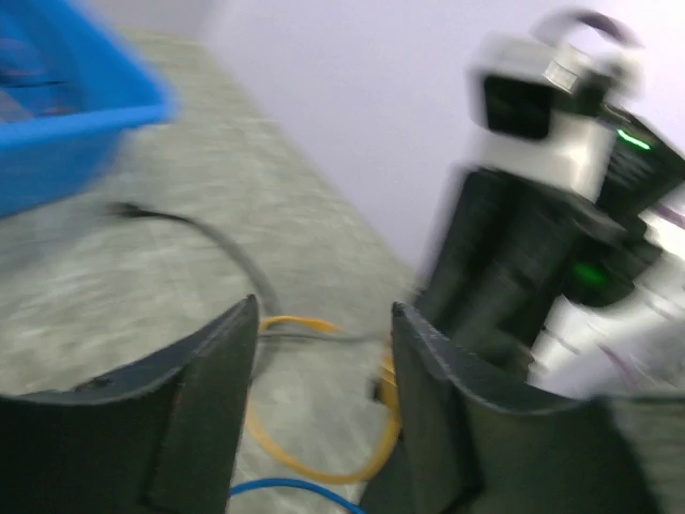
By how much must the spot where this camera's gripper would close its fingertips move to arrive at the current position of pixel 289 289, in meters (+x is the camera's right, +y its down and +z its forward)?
(-0.059, 0.020, 0.379)

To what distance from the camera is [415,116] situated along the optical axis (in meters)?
0.718

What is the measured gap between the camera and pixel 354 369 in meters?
0.514

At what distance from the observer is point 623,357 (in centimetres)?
71.9

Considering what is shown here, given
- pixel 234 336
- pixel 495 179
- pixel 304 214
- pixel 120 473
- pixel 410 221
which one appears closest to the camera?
pixel 120 473

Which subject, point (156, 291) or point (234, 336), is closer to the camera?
point (234, 336)

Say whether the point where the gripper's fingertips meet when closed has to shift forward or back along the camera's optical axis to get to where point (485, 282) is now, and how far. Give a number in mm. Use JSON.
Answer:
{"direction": "forward", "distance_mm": 43}

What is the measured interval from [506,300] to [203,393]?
0.457 ft

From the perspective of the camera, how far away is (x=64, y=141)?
0.301 meters

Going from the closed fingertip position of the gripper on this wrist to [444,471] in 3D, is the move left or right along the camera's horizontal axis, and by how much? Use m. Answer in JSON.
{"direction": "right", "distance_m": 0.025}

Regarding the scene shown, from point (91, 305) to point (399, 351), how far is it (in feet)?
1.030

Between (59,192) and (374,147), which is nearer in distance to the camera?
(59,192)

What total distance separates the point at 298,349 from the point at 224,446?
1.204 ft

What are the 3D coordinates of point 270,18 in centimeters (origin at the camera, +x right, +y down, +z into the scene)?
(-13.0, -44.4, 76.6)

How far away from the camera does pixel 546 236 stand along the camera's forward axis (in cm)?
18.6

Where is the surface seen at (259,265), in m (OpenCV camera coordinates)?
(-0.101, 0.006, 0.520)

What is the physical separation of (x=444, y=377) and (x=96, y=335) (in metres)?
0.335

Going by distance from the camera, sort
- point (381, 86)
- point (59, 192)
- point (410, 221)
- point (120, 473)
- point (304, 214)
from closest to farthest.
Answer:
point (120, 473)
point (59, 192)
point (304, 214)
point (381, 86)
point (410, 221)

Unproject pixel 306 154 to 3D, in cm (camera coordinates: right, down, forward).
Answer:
(-6.7, -20.5, 81.7)

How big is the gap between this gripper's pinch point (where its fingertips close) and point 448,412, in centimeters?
8.0

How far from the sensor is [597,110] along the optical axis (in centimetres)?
18.5

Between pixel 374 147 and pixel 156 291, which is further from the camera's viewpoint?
pixel 374 147

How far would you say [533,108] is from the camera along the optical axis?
192mm

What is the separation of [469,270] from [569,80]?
0.091 m

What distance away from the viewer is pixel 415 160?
742 millimetres

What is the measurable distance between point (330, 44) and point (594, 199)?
62.5 centimetres

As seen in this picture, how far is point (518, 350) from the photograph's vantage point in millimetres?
201
